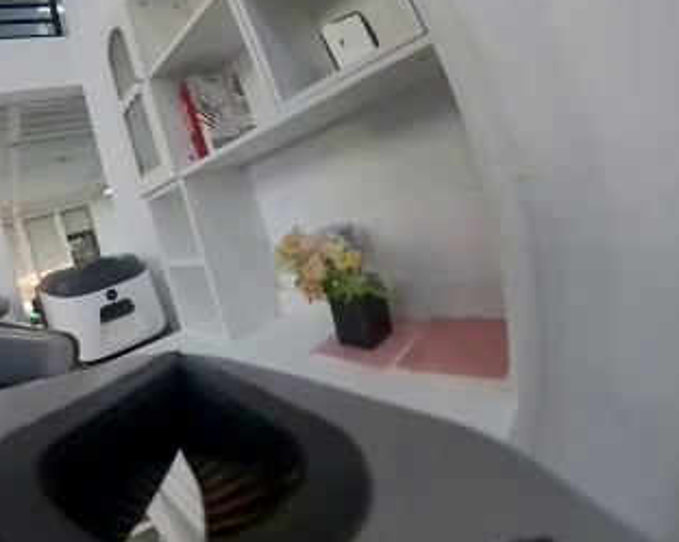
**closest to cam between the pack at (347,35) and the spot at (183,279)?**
the pack at (347,35)

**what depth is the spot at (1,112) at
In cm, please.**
about 140.8 centimetres

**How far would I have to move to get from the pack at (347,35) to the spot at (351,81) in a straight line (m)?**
about 0.091 metres

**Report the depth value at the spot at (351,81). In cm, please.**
about 47.2 centimetres

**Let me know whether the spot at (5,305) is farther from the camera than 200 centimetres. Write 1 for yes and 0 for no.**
0

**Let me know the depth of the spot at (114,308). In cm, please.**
about 121.2 centimetres

